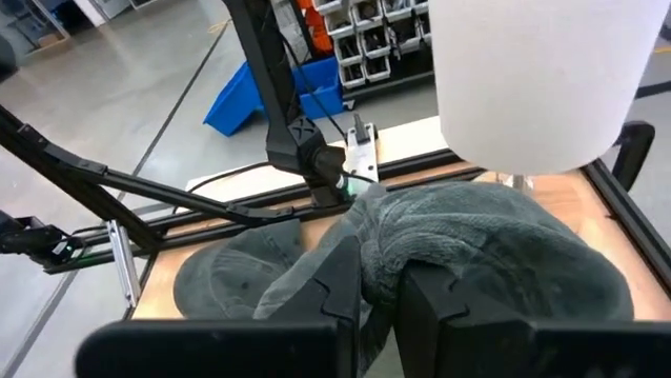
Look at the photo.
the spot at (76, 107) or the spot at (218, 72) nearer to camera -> spot at (218, 72)
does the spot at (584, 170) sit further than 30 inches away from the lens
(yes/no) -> No.
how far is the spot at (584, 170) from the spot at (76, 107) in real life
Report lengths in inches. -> 215.9
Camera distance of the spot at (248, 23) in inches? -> 15.0
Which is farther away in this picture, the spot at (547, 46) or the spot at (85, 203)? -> spot at (85, 203)
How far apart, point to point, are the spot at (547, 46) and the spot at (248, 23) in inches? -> 11.9
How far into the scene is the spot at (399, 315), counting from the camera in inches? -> 3.3
